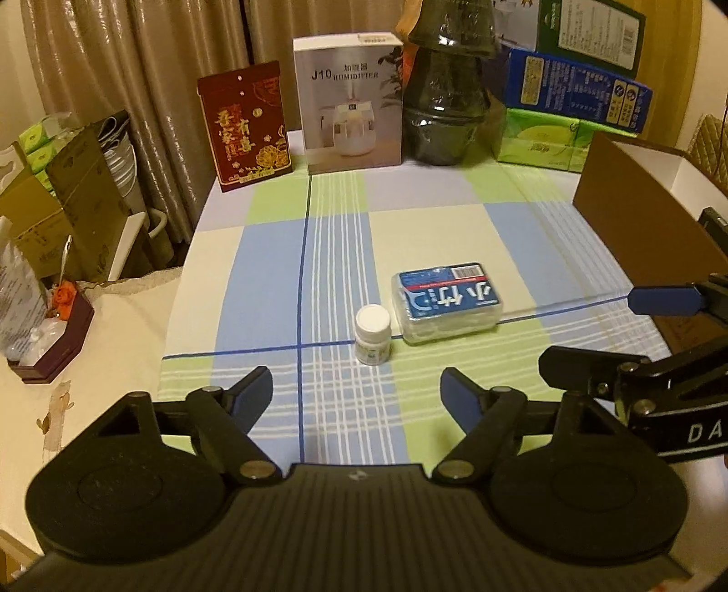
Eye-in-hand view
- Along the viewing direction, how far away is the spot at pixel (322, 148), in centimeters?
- 42.6 centimeters
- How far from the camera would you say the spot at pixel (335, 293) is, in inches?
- 12.2 inches
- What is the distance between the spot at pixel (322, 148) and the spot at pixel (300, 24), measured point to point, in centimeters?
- 103.3 centimeters
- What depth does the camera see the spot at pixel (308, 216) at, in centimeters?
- 39.0 centimeters
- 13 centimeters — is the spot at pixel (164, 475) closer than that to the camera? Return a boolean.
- true
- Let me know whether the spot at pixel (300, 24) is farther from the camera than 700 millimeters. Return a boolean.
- true
